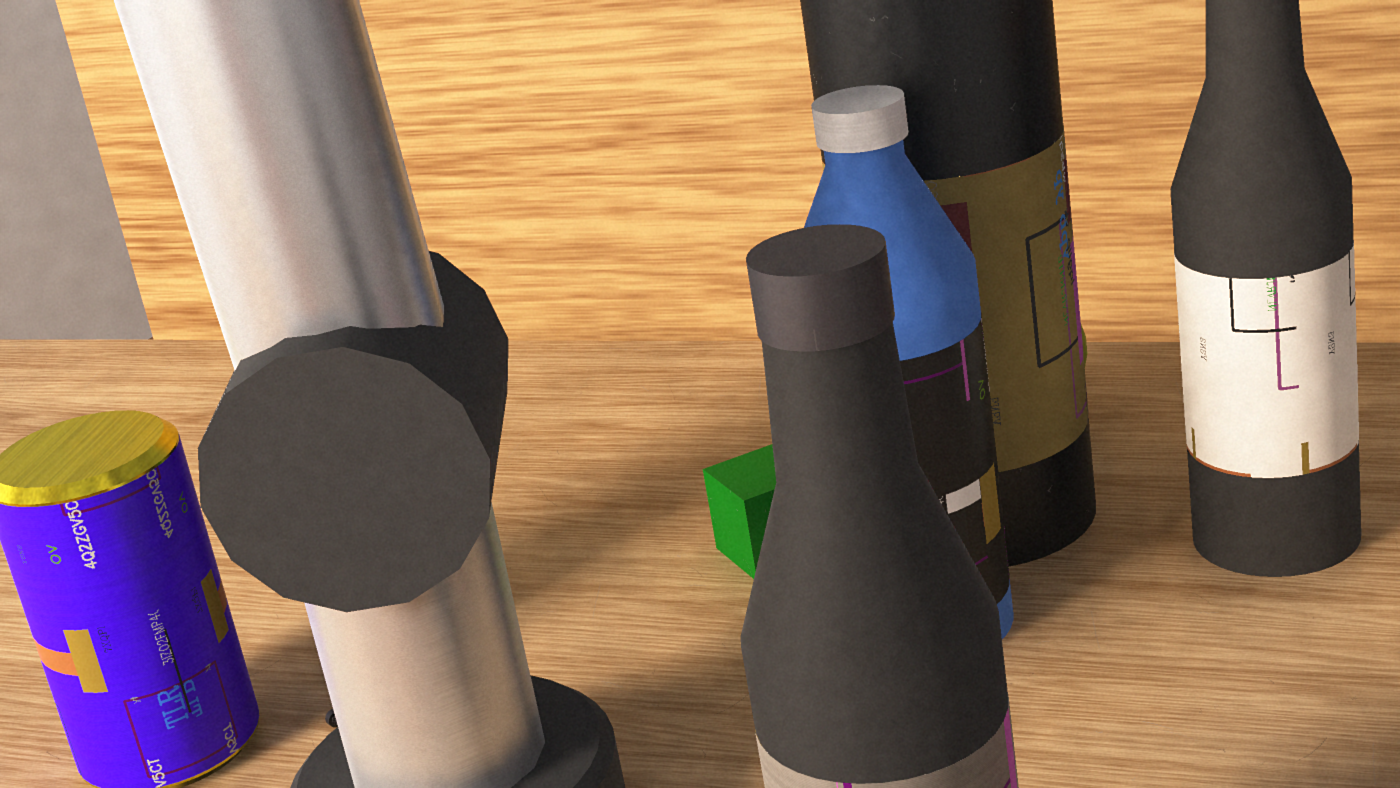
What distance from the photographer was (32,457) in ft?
2.22

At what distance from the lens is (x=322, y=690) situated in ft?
2.46

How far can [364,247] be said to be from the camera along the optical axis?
0.54 meters

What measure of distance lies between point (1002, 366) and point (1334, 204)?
12.7cm

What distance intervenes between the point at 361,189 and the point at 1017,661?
0.967ft

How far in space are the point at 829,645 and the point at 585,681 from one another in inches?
11.79

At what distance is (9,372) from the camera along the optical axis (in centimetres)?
111.8

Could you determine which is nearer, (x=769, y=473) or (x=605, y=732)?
(x=605, y=732)

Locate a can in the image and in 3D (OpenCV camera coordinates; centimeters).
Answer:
(125,600), at (-19.1, 6.9, 66.8)

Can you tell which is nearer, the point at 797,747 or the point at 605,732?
the point at 797,747

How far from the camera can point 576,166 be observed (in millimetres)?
1221

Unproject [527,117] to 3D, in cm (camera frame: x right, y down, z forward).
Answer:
(-10.5, -16.8, 121.8)

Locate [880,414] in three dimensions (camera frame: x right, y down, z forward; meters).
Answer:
(0.039, 0.004, 0.429)

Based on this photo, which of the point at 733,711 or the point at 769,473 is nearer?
the point at 733,711

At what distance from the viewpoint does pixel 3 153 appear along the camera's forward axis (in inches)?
125.36

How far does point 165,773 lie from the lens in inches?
27.35

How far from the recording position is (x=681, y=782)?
658mm

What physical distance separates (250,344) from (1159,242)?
68.1 centimetres
